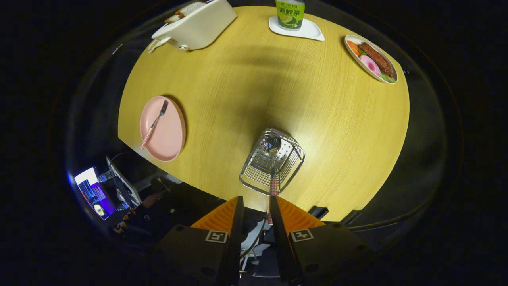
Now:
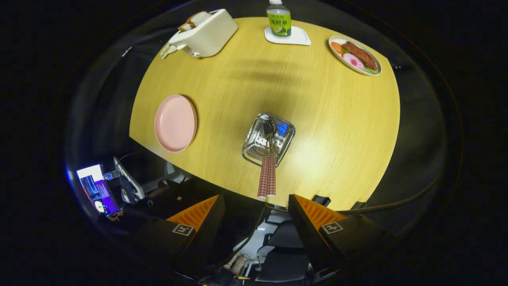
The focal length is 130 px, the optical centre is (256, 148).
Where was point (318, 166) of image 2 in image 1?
[320, 179]
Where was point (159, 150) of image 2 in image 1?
[148, 156]
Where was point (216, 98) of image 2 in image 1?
[206, 99]
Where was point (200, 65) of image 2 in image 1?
[189, 59]
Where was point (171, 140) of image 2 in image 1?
[159, 147]
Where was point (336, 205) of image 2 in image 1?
[332, 215]
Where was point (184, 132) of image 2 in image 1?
[172, 139]
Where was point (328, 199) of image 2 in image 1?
[325, 209]
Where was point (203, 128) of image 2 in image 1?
[193, 135]
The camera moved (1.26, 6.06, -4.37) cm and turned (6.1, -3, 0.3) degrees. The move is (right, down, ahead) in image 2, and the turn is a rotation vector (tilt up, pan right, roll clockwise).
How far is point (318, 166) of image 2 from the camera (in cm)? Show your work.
Match in image 1: (320, 179)
Lens distortion: too large to triangulate
Estimated depth ≈ 29.9 cm
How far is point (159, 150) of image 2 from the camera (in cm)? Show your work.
Match in image 1: (148, 156)
Lens distortion: too large to triangulate
Estimated depth ≈ 42.1 cm
